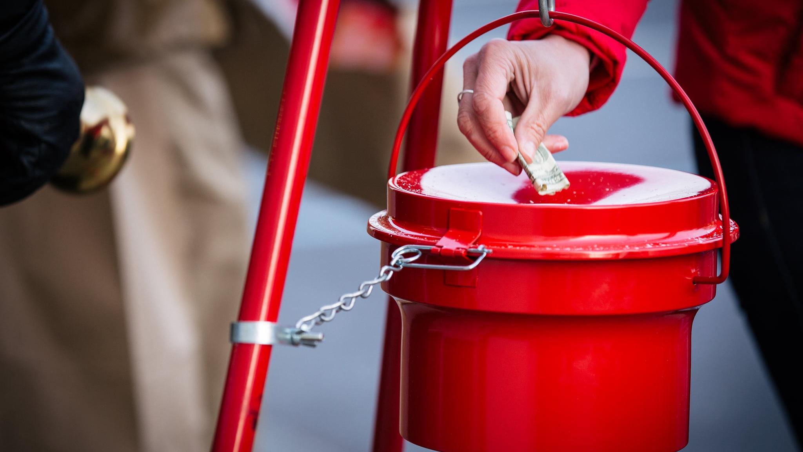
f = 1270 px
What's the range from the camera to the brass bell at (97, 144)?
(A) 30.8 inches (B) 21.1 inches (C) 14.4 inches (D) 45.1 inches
(D) 45.1 inches

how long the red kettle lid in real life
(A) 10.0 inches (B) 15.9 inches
(A) 10.0 inches

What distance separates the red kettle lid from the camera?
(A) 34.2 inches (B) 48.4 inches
(A) 34.2 inches

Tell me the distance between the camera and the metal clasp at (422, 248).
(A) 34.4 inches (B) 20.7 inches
(A) 34.4 inches

